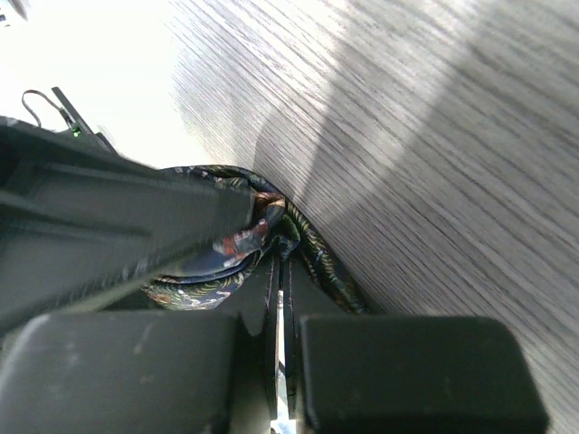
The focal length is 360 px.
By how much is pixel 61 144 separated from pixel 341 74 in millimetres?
84

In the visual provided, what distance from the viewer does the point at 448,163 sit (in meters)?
0.07

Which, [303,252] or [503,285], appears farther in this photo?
[303,252]

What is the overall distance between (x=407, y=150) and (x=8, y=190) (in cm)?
11.2

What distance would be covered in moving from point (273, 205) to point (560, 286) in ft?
0.28

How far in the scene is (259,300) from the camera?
0.09m

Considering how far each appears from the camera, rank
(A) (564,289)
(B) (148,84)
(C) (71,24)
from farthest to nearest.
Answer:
1. (C) (71,24)
2. (B) (148,84)
3. (A) (564,289)

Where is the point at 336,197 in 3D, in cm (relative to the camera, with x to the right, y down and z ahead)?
(1.4, -0.6, 10.4)

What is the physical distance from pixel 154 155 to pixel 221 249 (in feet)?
0.56

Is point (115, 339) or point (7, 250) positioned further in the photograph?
point (7, 250)

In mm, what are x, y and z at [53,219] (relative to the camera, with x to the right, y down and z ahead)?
(-66, 1, 98)

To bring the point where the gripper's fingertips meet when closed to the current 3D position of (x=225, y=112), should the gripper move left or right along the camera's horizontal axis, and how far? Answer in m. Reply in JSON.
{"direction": "left", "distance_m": 0.021}

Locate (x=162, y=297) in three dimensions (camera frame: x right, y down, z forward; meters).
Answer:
(-0.048, 0.030, 0.133)

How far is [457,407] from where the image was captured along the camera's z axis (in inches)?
1.18

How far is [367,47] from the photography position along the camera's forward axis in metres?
0.07

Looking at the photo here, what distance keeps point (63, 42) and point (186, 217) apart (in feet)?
0.93

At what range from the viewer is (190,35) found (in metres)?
0.12

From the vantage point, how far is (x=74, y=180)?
0.357ft

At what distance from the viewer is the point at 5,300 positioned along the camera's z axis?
0.09m

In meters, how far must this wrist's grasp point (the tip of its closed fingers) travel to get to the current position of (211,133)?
0.06

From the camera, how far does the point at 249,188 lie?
13.7 cm

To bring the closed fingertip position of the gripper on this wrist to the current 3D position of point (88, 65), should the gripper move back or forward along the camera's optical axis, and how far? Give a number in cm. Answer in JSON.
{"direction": "forward", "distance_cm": 12.3}

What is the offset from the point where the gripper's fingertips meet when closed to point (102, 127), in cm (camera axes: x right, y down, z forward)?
(-20.2, -11.5, 23.3)

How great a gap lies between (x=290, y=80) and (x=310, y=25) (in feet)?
0.06

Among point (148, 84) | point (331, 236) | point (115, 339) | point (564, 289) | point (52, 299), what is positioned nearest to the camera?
point (115, 339)

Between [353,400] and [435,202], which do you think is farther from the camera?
[435,202]

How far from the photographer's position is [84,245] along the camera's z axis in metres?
0.10
